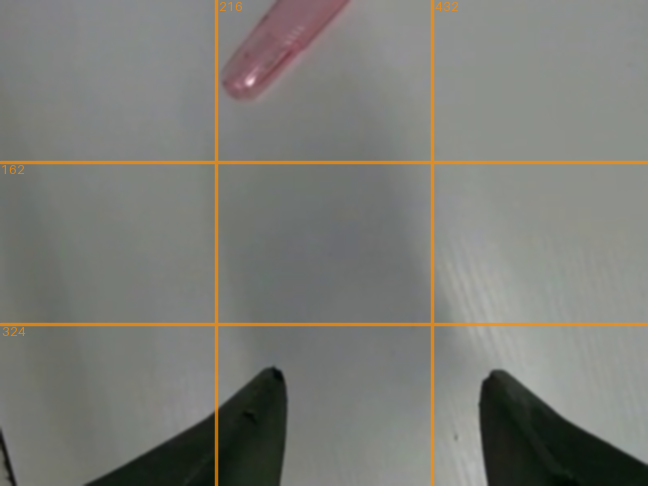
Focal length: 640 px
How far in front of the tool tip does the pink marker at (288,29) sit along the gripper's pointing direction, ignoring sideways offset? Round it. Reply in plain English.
Looks like 24 centimetres.
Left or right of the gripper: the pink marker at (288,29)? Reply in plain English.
Hmm, left.
